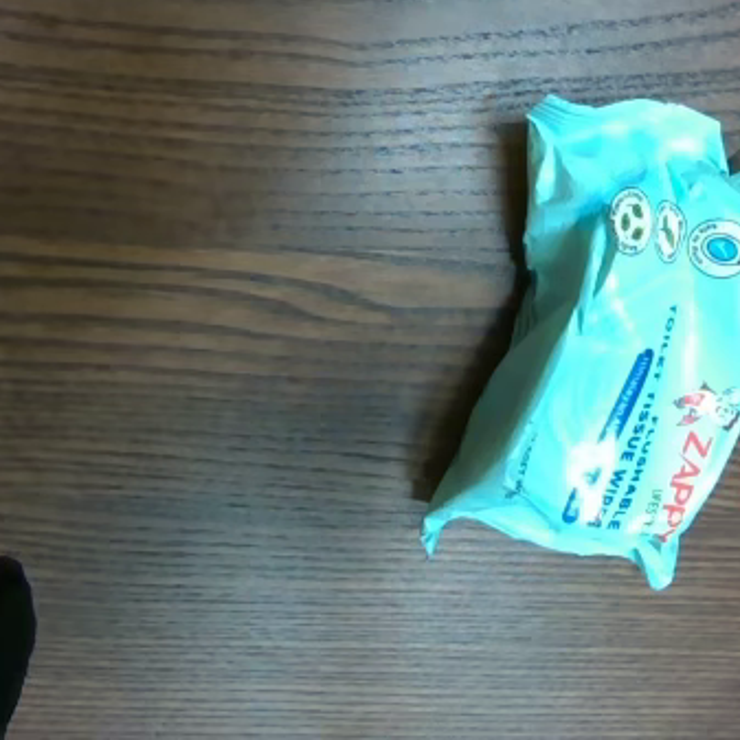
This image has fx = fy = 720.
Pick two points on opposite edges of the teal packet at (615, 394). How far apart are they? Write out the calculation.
True size ~ 11.4 cm
Opposite edges: (575, 551), (689, 111)
Size in pixels = sqrt((689 - 575)**2 + (551 - 111)**2) = 455 px
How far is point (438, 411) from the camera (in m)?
0.202
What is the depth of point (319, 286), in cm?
18.8
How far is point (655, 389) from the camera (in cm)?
17.0
